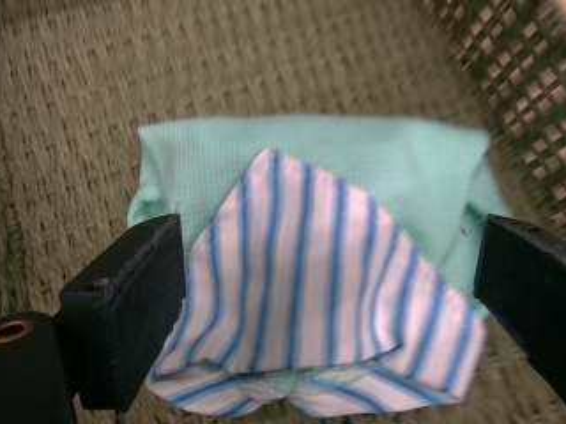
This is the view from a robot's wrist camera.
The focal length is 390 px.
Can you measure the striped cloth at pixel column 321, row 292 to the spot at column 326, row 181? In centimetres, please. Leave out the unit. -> 4.4
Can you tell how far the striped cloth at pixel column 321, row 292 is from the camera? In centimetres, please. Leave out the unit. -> 14.9
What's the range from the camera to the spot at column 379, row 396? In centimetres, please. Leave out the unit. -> 14.6
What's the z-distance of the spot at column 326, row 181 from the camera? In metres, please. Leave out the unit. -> 0.155
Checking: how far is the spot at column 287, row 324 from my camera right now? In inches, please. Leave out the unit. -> 5.7
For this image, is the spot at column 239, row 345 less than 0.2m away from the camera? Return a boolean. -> True
